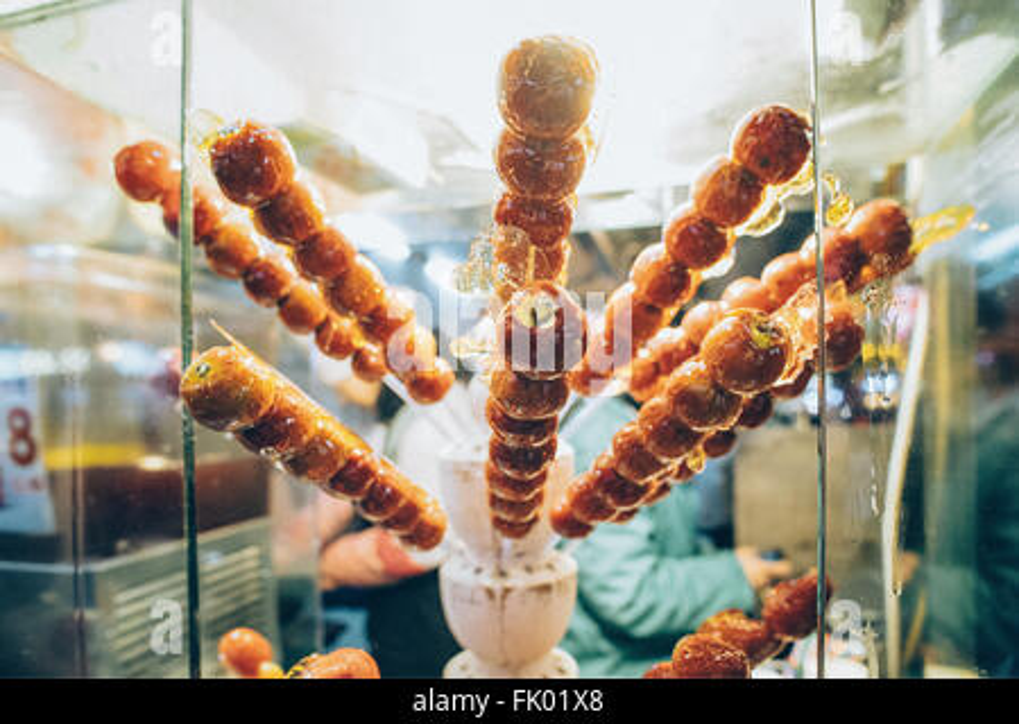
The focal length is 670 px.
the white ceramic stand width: 6.7 cm
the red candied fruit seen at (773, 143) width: 2.7 cm
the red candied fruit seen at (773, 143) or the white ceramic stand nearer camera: the red candied fruit
